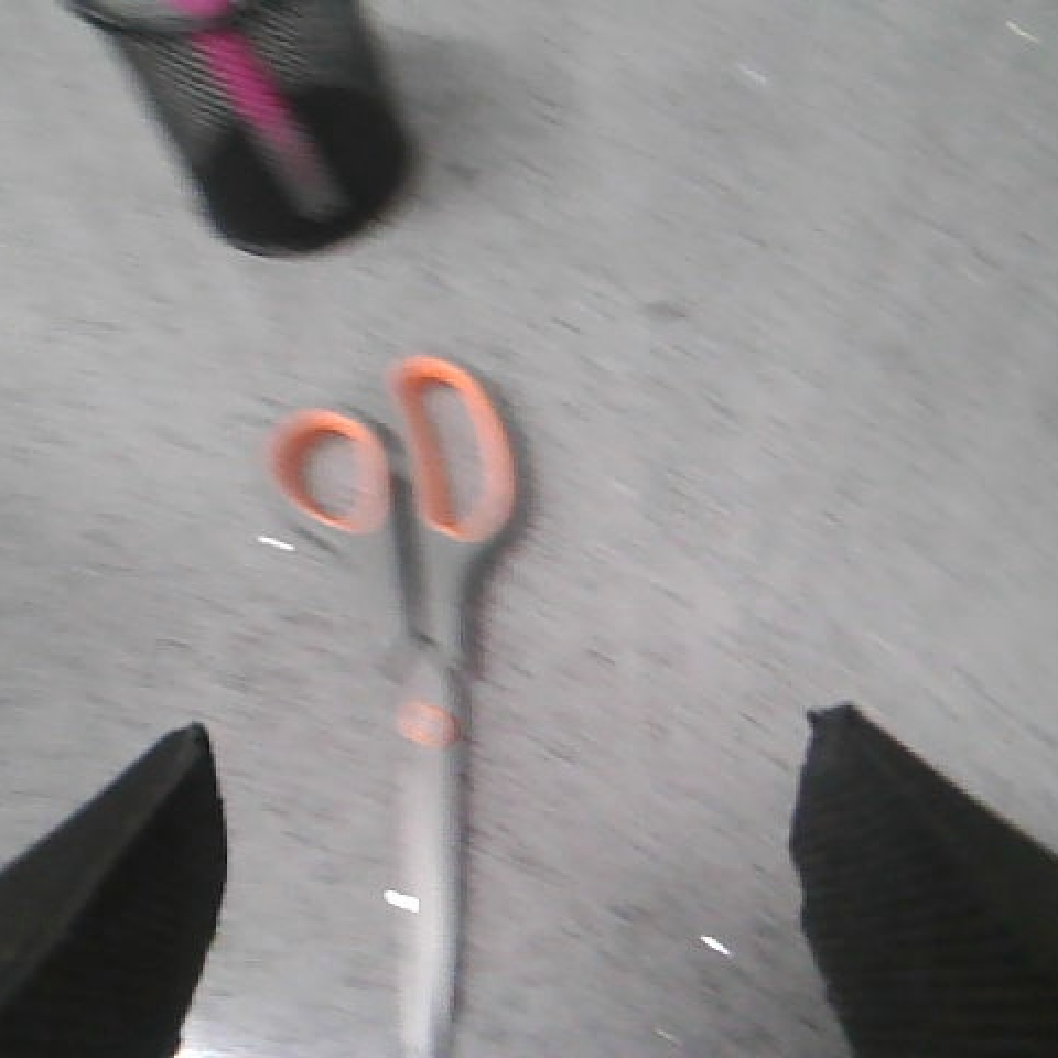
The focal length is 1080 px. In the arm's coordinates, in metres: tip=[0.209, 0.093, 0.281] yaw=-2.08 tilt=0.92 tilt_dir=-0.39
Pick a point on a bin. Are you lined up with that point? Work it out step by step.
Bin: at (358, 133)
Going straight down, the gripper lands at: (638, 1000)
Offset right in the picture ≈ -0.067 m
Offset up in the picture ≈ 0.265 m
Picture right, in the arm's axes = (cos(yaw), sin(yaw)) = (cos(-2.08), sin(-2.08)) = (-0.487, -0.873)
Picture up, in the arm's axes = (-sin(yaw), cos(yaw)) = (0.873, -0.487)
Move = offset right × picture right + offset up × picture up = -0.067 × (-0.487, -0.873) + 0.265 × (0.873, -0.487) = (0.264, -0.071) m
Target = tip + move = (0.209, 0.093) + (0.264, -0.071) = (0.473, 0.022) m
Length of the move = √(0.264² + (-0.071)²) = 0.273 m
Lined up (within 0.02 m)? 0.273 ≥ 0.02, so no
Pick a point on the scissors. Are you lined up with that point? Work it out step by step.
Scissors: at (426, 574)
Going straight down, the gripper lands at: (638, 1000)
Offset right in the picture ≈ -0.050 m
Offset up in the picture ≈ 0.114 m
Picture right, in the arm's axes = (cos(yaw), sin(yaw)) = (cos(-2.08), sin(-2.08)) = (-0.487, -0.873)
Picture up, in the arm's axes = (-sin(yaw), cos(yaw)) = (0.873, -0.487)
Move = offset right × picture right + offset up × picture up = -0.050 × (-0.487, -0.873) + 0.114 × (0.873, -0.487) = (0.124, -0.012) m
Target = tip + move = (0.209, 0.093) + (0.124, -0.012) = (0.333, 0.081) m
Length of the move = √(0.124² + (-0.012)²) = 0.125 m
Lined up (within 0.02 m)? 0.125 ≥ 0.02, so no
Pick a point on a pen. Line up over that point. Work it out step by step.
Pen: at (256, 91)
Going straight down, the gripper lands at: (638, 1000)
Offset right in the picture ≈ -0.086 m
Offset up in the picture ≈ 0.246 m
Picture right, in the arm's axes = (cos(yaw), sin(yaw)) = (cos(-2.08), sin(-2.08)) = (-0.487, -0.873)
Picture up, in the arm's axes = (-sin(yaw), cos(yaw)) = (0.873, -0.487)
Move = offset right × picture right + offset up × picture up = -0.086 × (-0.487, -0.873) + 0.246 × (0.873, -0.487) = (0.257, -0.045) m
Target = tip + move = (0.209, 0.093) + (0.257, -0.045) = (0.466, 0.048) m
Length of the move = √(0.257² + (-0.045)²) = 0.261 m
Lined up already (within 0.02 m)? 0.261 ≥ 0.02, so no
